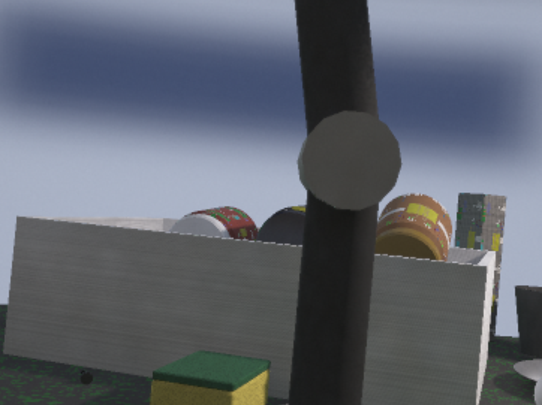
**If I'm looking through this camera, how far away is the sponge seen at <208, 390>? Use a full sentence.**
The camera sees the sponge seen at <208, 390> at a depth of 537 millimeters.

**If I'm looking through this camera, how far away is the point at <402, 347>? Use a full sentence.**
The camera sees the point at <402, 347> at a depth of 617 millimeters.

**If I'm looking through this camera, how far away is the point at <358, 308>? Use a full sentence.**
The camera sees the point at <358, 308> at a depth of 445 millimeters.

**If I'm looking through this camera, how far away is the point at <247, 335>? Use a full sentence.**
The camera sees the point at <247, 335> at a depth of 653 millimeters.

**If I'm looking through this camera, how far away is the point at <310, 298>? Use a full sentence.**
The camera sees the point at <310, 298> at a depth of 447 millimeters.

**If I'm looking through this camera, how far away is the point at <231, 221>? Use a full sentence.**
The camera sees the point at <231, 221> at a depth of 833 millimeters.

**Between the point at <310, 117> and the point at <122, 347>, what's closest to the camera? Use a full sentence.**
The nearer to the camera, of the point at <310, 117> and the point at <122, 347>, is the point at <310, 117>.

